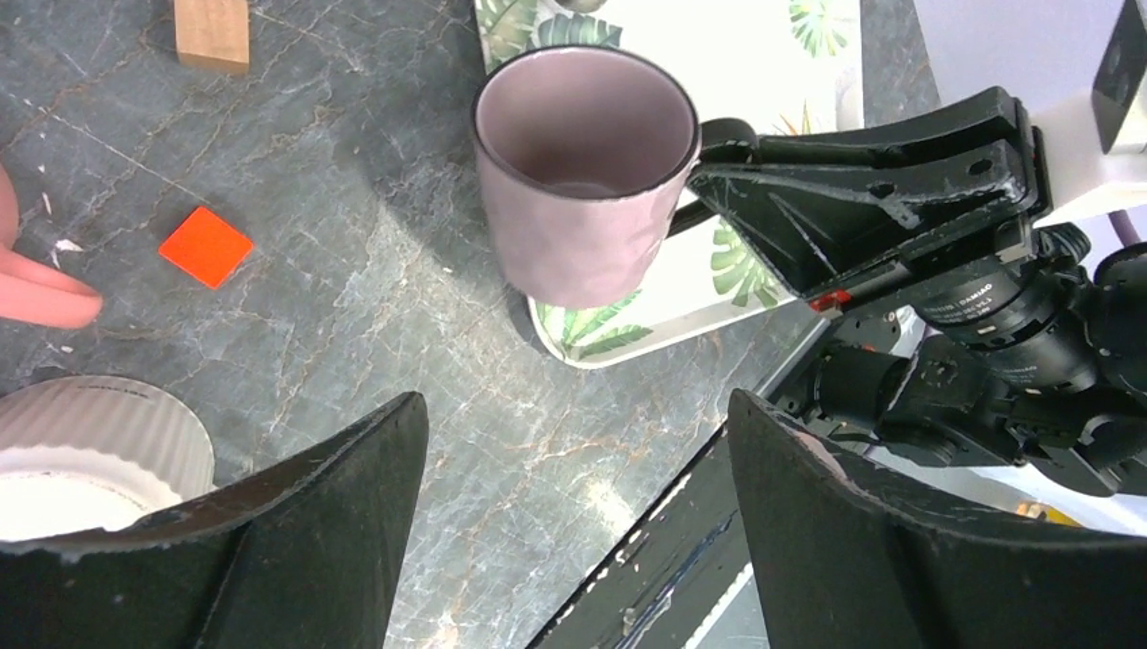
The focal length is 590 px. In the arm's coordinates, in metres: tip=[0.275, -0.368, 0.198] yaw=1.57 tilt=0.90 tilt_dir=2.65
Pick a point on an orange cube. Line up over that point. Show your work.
Orange cube: pixel (204, 246)
Spot straight below the gripper: (398, 325)
Gap right in the picture ~ -0.083 m
Gap up in the picture ~ 0.042 m
Picture right, in the arm's axes = (cos(yaw), sin(yaw)) = (cos(1.57), sin(1.57)) = (0.001, 1.000)
Picture up, in the arm's axes = (-sin(yaw), cos(yaw)) = (-1.000, 0.001)
Move = gap right * picture right + gap up * picture up = -0.083 * (0.001, 1.000) + 0.042 * (-1.000, 0.001) = (-0.042, -0.083) m
Goal = tip + move = (0.275, -0.368) + (-0.042, -0.083) = (0.233, -0.451) m
Length of the move = sqrt((-0.042)**2 + (-0.083)**2) = 0.093 m
Already lined up (within 0.02 m)? 0.093 >= 0.02, so no
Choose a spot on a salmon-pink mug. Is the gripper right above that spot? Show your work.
Salmon-pink mug: pixel (45, 298)
Spot straight below the gripper: (398, 325)
Gap right in the picture ~ -0.126 m
Gap up in the picture ~ 0.025 m
Picture right, in the arm's axes = (cos(yaw), sin(yaw)) = (cos(1.57), sin(1.57)) = (0.001, 1.000)
Picture up, in the arm's axes = (-sin(yaw), cos(yaw)) = (-1.000, 0.001)
Move = gap right * picture right + gap up * picture up = -0.126 * (0.001, 1.000) + 0.025 * (-1.000, 0.001) = (-0.025, -0.126) m
Goal = tip + move = (0.275, -0.368) + (-0.025, -0.126) = (0.250, -0.494) m
Length of the move = sqrt((-0.025)**2 + (-0.126)**2) = 0.128 m
Lined up (within 0.02 m)? 0.128 >= 0.02, so no
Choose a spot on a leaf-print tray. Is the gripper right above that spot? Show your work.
Leaf-print tray: pixel (762, 57)
Spot straight below the gripper: (398, 325)
Gap right in the picture ~ 0.252 m
Gap up in the picture ~ 0.172 m
Picture right, in the arm's axes = (cos(yaw), sin(yaw)) = (cos(1.57), sin(1.57)) = (0.001, 1.000)
Picture up, in the arm's axes = (-sin(yaw), cos(yaw)) = (-1.000, 0.001)
Move = gap right * picture right + gap up * picture up = 0.252 * (0.001, 1.000) + 0.172 * (-1.000, 0.001) = (-0.172, 0.252) m
Goal = tip + move = (0.275, -0.368) + (-0.172, 0.252) = (0.103, -0.116) m
Length of the move = sqrt((-0.172)**2 + 0.252**2) = 0.305 m
Lined up (within 0.02 m)? 0.305 >= 0.02, so no
